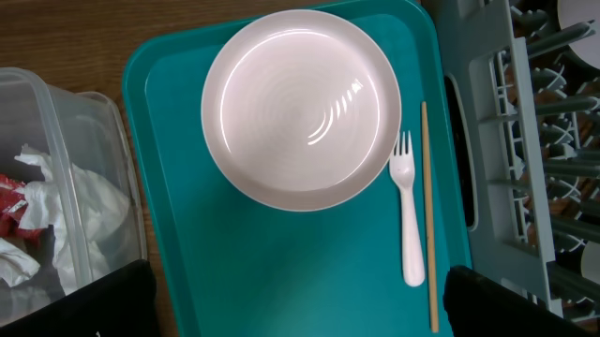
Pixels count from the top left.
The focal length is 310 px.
In the tool frame, what's the up/down move from the current aim to the white plate at (301, 95) in metres? Positive means down. -> -0.007
fingertips to the wooden stick at (432, 279), forward component along the tool axis only in metres? -> 0.162
The gripper should point straight at the wooden stick at (432, 279). How far must it move in each in-plane direction in metres? Use signs: + is right and down. -> [0.137, 0.169]
Report fingertip-to-fork at (400, 159) range. Use metres. -> 0.234
What is the depth gap between the gripper fingertips and the white plate at (301, 95), along the approach direction only in metres? -> 0.227
